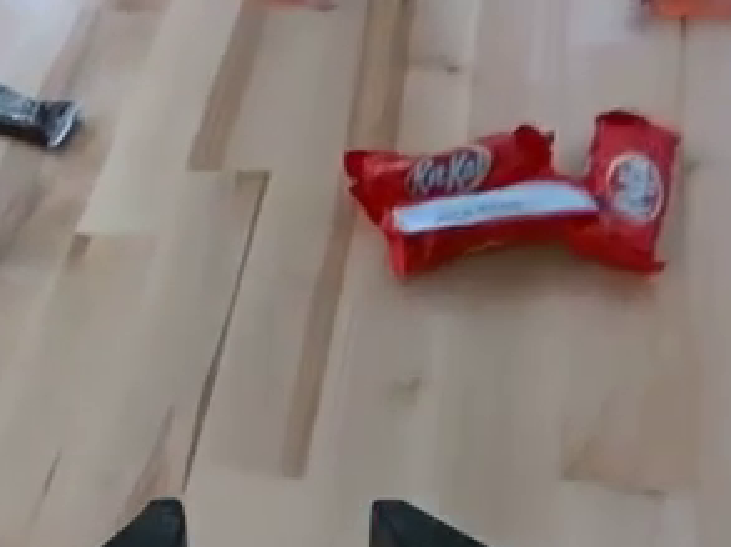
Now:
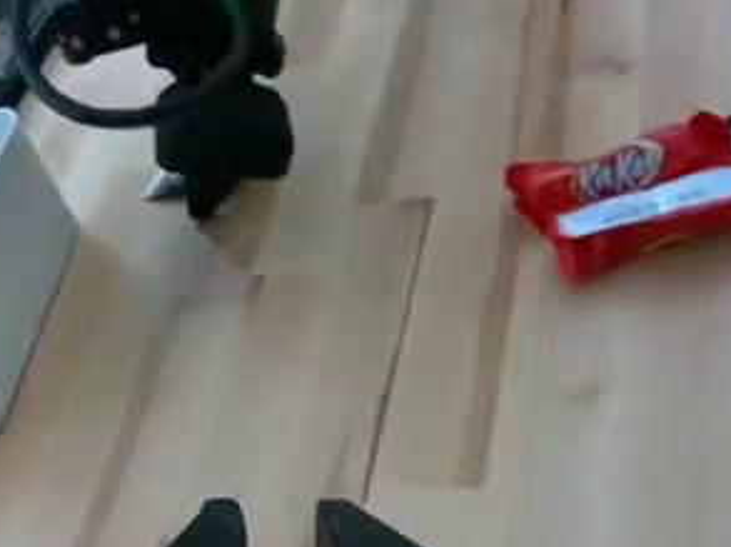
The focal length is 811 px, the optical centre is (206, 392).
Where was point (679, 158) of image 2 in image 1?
[505, 167]
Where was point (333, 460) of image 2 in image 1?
[154, 439]
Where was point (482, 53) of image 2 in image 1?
[325, 30]
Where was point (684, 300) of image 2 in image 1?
[499, 305]
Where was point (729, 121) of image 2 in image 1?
[548, 137]
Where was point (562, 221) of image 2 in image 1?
[396, 215]
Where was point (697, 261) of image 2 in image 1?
[511, 267]
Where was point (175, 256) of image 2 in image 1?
out of view
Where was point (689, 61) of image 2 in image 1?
[514, 72]
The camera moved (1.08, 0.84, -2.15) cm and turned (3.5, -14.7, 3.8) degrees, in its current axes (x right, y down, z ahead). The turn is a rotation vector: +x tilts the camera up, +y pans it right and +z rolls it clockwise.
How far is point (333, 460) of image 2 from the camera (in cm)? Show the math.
Same point in image 1: (154, 439)
Lens distortion: small
Corrected for the turn = (154, 439) rotated by (-3.5, 14.7, -3.8) degrees = (369, 487)
Parallax in x = 369 - 333 = 36 px
Pixels from centre = 369 - 206 = 163 px
Depth = (focal length * move right - pixels from centre * move ahead) / parallax = (811 * 1.08 - 163 * (-2.15)) / 36 = (875.88 - (-350.45)) / 36 = 1226.33 / 36 = 34.1 cm
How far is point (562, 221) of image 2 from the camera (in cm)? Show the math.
Same point in image 1: (396, 215)
Lens distortion: small
Corrected for the turn = (396, 215) rotated by (-3.5, 14.7, -3.8) degrees = (619, 231)
Parallax in x = 619 - 562 = 57 px
Pixels from centre = 619 - 206 = 413 px
Depth = (focal length * move right - pixels from centre * move ahead) / parallax = (811 * 1.08 - 413 * (-2.15)) / 57 = (875.88 - (-887.95)) / 57 = 1763.83 / 57 = 30.9 cm
